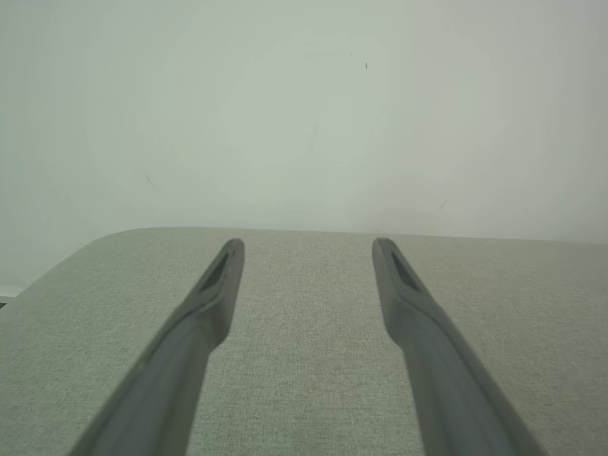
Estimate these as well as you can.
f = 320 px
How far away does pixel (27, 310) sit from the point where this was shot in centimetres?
The z-distance from the camera to pixel (27, 310) is 32.6 cm.
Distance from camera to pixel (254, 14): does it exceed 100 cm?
No.
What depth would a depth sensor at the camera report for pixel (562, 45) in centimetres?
Pixel (562, 45) sits 54.0 cm from the camera.
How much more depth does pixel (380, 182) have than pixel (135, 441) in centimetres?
Compared with pixel (135, 441), pixel (380, 182) is farther from the lens by 58.7 cm.
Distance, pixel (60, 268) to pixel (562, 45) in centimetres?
Pixel (60, 268) and pixel (562, 45) are 86.4 cm apart.
